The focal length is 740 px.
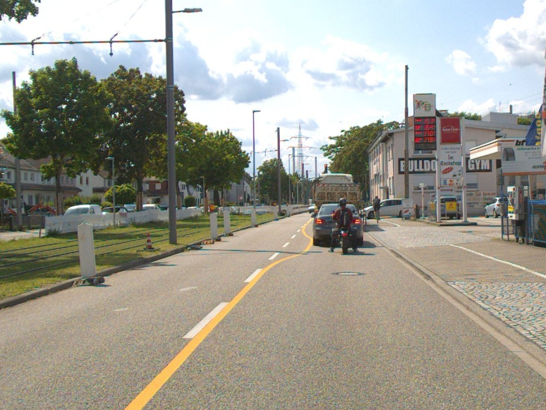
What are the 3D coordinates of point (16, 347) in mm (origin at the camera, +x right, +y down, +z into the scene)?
(-2832, 1500, 8494)

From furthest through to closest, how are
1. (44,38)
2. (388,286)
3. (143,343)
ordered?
(44,38), (388,286), (143,343)

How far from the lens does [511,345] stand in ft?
25.4

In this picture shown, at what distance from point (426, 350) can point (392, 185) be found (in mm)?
63529

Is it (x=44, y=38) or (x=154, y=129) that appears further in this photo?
(x=154, y=129)

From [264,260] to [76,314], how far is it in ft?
30.5

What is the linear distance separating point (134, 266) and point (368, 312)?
11049mm

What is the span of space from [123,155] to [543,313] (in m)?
49.7

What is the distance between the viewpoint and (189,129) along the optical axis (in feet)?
253

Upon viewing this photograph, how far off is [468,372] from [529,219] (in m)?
17.6

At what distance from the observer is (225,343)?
315 inches

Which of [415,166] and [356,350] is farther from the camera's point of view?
[415,166]

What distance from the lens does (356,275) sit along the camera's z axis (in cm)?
1552

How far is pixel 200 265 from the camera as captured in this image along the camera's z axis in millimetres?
19549

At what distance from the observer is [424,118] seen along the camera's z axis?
4301cm

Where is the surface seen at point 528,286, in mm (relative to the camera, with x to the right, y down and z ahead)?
(4367, 1335, 12270)

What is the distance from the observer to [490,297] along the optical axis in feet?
37.0

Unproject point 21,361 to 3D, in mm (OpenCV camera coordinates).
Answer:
(-2487, 1485, 7605)

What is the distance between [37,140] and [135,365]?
36.8 meters

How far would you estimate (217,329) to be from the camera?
8.96 meters

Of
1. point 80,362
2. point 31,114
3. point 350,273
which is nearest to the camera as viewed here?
point 80,362

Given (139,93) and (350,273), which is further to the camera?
(139,93)

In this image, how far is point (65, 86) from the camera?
42688 mm
